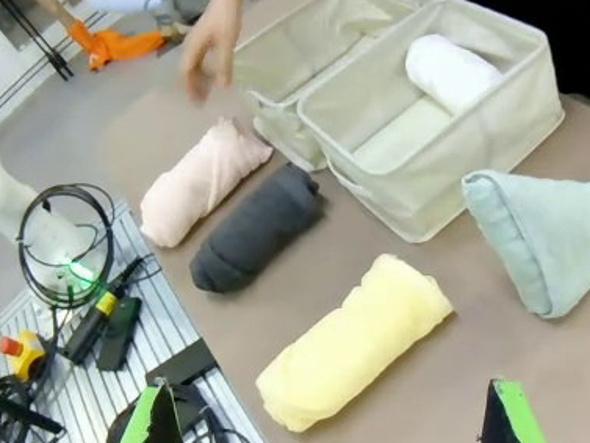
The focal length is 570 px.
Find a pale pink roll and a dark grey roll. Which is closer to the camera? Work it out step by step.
Pale pink roll: pixel (188, 191), depth ≈ 84.0 cm
Dark grey roll: pixel (282, 207), depth ≈ 75.0 cm
Compare the depths: 75.0 < 84.0
Closer to the camera: dark grey roll
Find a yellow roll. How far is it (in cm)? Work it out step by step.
Location: (396, 306)
Endpoints: (275, 420), (424, 276)
Apparent span = √((424 − 275)² + (420 − 276)²) = 207 px
Actual span ≈ 21.9 cm
Depth = focal length × actual span ÷ apparent span = 570 × 21.9 ÷ 207 = 60.3 cm
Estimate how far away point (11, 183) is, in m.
0.954
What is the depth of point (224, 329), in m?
0.746
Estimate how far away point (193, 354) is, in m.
0.915
